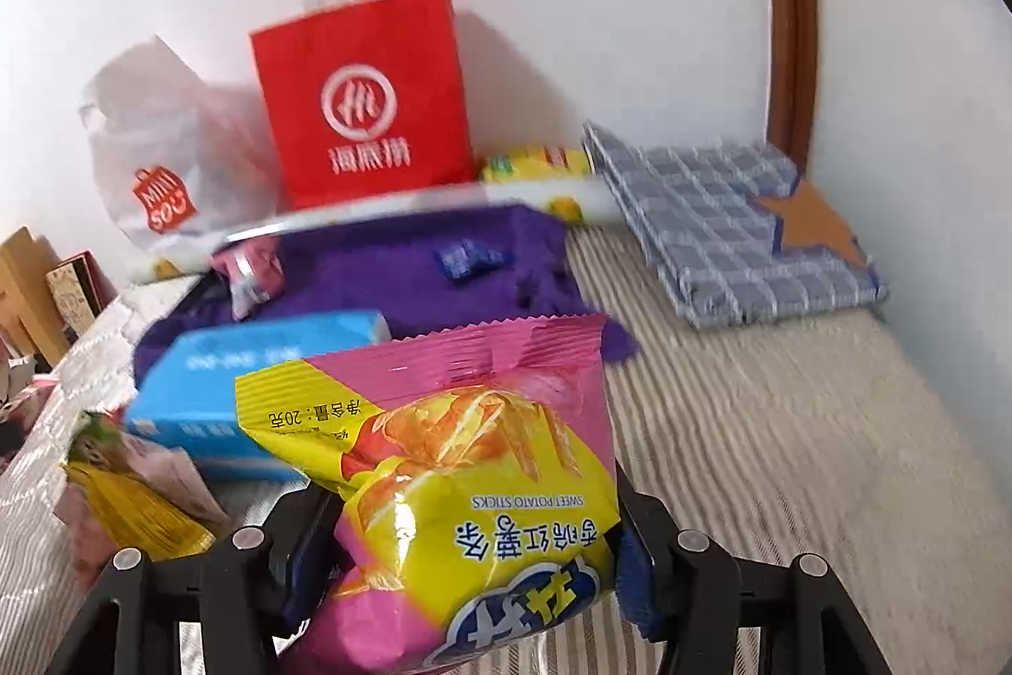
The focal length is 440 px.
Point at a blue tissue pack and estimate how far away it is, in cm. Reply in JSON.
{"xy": [184, 404], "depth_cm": 19.7}
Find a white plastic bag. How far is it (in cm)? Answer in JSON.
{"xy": [180, 180], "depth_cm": 42.2}
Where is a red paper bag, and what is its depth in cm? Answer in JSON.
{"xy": [362, 84], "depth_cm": 40.1}
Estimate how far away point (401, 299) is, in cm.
35.8
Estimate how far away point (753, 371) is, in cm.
25.0
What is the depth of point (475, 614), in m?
0.067
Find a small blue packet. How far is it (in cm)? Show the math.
Location: (460, 260)
Edges: (440, 268), (496, 248)
Size in pixels = √((496 − 440)² + (268 − 248)²) = 59 px
Actual size ≈ 5.1 cm
Depth = focal length × actual size ÷ size in pixels = 440 × 5.1 ÷ 59 = 38.0 cm
